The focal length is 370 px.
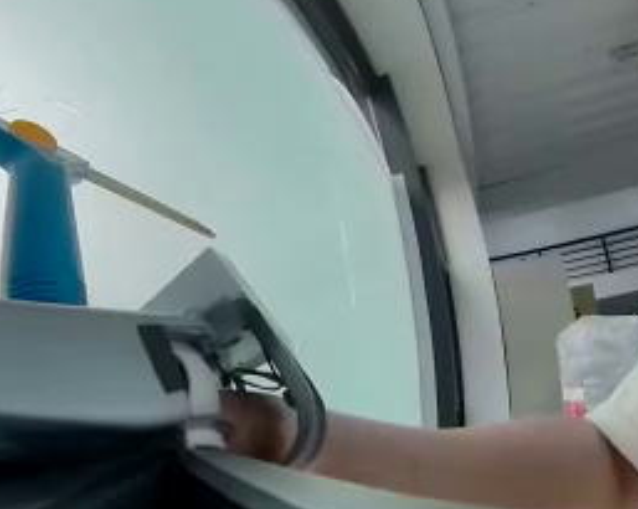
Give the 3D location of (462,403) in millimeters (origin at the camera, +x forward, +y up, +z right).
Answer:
(2166, -818, 855)

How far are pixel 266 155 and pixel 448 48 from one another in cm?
175.8

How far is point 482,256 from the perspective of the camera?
7.784 feet

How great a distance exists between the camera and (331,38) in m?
1.491

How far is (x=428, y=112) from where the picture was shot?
213.3cm

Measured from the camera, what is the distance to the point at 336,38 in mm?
1507

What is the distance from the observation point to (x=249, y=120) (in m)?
0.470

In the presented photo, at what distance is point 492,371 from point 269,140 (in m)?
2.126

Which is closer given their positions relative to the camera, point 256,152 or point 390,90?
point 256,152

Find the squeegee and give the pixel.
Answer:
(43, 237)

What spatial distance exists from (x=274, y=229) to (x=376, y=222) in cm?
68.4

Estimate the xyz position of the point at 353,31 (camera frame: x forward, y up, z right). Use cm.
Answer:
(154.3, 93.6, 20.1)

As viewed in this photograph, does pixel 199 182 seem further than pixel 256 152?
No

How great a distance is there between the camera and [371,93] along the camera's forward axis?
5.963ft

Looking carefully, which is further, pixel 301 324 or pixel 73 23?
pixel 301 324

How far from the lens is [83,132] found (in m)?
0.213

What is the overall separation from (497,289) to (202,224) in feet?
7.550

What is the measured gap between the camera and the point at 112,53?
0.258m
